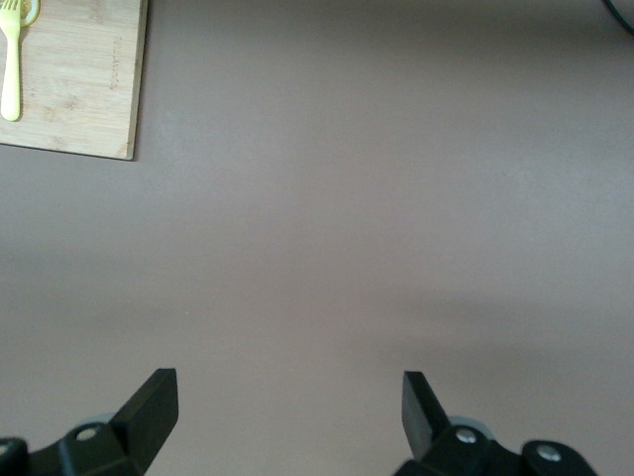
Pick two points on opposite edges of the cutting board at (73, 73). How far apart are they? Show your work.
Actual span ≈ 16.2 cm
Edge pixels: (21, 68), (139, 80)
Span in the image = √((139 − 21)² + (80 − 68)²) = 119 px
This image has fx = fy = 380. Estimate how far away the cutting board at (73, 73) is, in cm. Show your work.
Depth = focal length × actual span / span in the image = 380 × 16.2 / 119 = 51.7 cm
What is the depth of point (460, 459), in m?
0.095
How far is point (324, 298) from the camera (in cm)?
53.6
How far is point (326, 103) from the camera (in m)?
0.516
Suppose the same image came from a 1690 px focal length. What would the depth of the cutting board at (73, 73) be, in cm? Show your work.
Depth = focal length × actual span / span in the image = 1690 × 16.2 / 119 = 230.1 cm
